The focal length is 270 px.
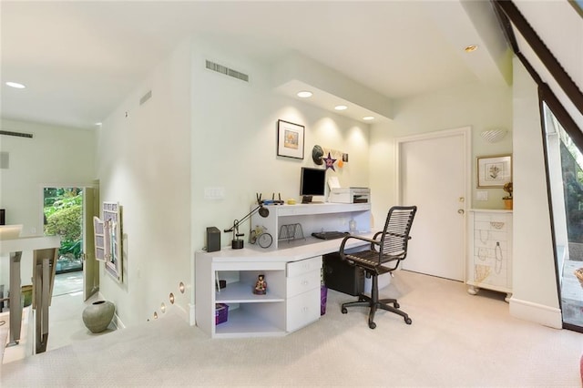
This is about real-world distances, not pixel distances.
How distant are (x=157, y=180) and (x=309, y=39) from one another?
219cm

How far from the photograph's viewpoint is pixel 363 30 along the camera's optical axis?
2.36 metres

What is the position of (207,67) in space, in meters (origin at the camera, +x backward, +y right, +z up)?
(-2.53, -0.79, 1.18)

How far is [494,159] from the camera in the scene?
3.29 m

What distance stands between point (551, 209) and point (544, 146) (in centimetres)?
57

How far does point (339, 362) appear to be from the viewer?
75.0 inches

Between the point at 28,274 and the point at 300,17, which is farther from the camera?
the point at 28,274

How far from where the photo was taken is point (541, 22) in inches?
55.2

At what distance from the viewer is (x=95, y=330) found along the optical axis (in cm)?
399

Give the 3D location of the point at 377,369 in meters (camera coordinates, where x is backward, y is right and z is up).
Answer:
(-1.82, 0.58, -1.19)

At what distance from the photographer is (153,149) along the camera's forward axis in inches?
124

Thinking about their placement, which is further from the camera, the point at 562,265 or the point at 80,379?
the point at 562,265

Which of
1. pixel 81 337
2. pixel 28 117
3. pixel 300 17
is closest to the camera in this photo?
pixel 300 17

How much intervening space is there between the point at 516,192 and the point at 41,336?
4.15 meters

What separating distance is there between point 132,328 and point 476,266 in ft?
11.9

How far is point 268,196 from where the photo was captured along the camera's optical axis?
10.1 ft

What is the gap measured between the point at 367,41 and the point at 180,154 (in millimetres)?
2064

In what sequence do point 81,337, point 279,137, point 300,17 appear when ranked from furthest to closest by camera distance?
point 81,337 → point 279,137 → point 300,17

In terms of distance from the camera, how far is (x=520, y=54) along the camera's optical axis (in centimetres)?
249

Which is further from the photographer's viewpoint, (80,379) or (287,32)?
(287,32)

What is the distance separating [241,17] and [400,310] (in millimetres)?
3044

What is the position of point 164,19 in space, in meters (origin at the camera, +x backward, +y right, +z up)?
(-2.21, -1.04, 1.43)

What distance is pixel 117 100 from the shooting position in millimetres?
4094
